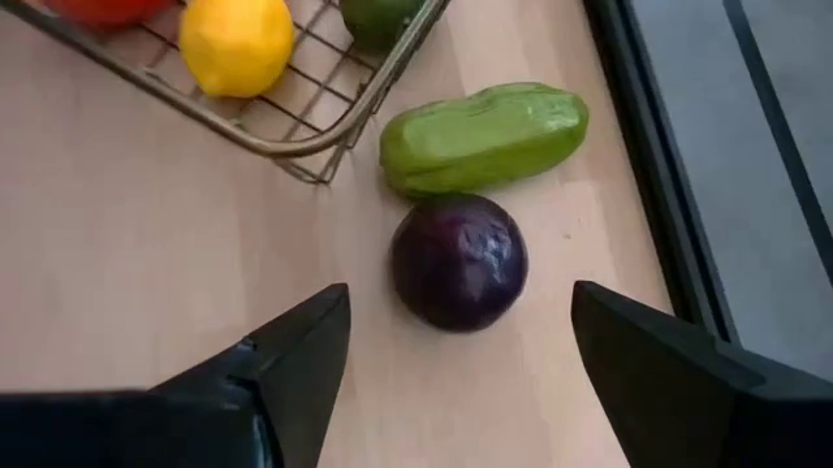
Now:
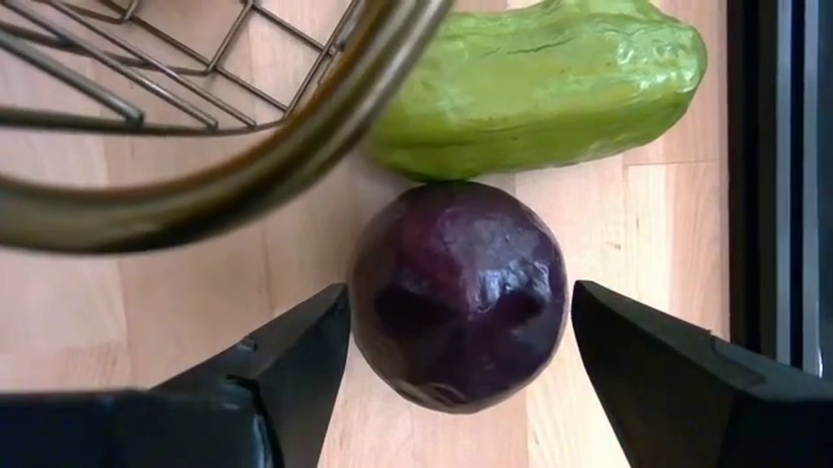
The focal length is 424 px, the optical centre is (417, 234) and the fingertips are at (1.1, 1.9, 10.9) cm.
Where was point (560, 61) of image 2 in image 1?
[495, 117]
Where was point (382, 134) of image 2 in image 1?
[399, 167]
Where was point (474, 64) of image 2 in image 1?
[446, 124]
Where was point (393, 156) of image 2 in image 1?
[407, 181]
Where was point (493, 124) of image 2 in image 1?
[462, 153]
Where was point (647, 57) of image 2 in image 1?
[545, 110]
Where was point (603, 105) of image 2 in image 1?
[526, 139]
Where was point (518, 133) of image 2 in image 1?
[478, 158]
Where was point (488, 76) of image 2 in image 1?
[455, 129]
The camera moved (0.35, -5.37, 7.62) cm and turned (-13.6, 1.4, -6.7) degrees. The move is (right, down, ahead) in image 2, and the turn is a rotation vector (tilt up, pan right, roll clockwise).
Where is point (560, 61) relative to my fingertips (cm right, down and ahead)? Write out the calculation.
Match in image 1: (495, 117)
Lens distortion: small
Corrected for the turn = (495, 117) rotated by (13.6, -1.4, 6.7) degrees = (512, 11)
Parallax in y = 11 - 61 = -50 px
Pixels from centre = 11 - 234 = -223 px
Depth = (focal length · move down - pixels from centre · move ahead) / parallax = (424 · (-5.37) - (-223) · 7.62) / (-50) = (-2276.88 - (-1699.26)) / (-50) = -577.62 / (-50) = 11.6 cm
Right of the camera = (x - centre x) · depth / focal length = (560 - 417) · 11.6 / 424 = 3.9 cm
Down from the camera = (y - centre y) · depth / focal length = (61 - 234) · 11.6 / 424 = -4.7 cm
Offset = (right, down, depth) - fingertips = (3.9, -4.7, 11.6) - (1.1, 1.9, 10.9) = (2.8, -6.6, 0.7) cm
Between the fingers? no
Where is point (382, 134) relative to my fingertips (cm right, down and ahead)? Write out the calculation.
Match in image 1: (399, 167)
Lens distortion: small
Corrected for the turn = (399, 167) rotated by (13.6, -1.4, 6.7) degrees = (402, 55)
Parallax in y = 55 - 134 = -79 px
Pixels from centre = 55 - 234 = -179 px
Depth = (focal length · move down - pixels from centre · move ahead) / parallax = (424 · (-5.37) - (-179) · 7.62) / (-79) = (-2276.88 - (-1363.98)) / (-79) = -912.9 / (-79) = 11.6 cm
Right of the camera = (x - centre x) · depth / focal length = (382 - 417) · 11.6 / 424 = -1.0 cm
Down from the camera = (y - centre y) · depth / focal length = (134 - 234) · 11.6 / 424 = -2.7 cm
Offset = (right, down, depth) - fingertips = (-1.0, -2.7, 11.6) - (1.1, 1.9, 10.9) = (-2.1, -4.6, 0.7) cm
Between the fingers? no
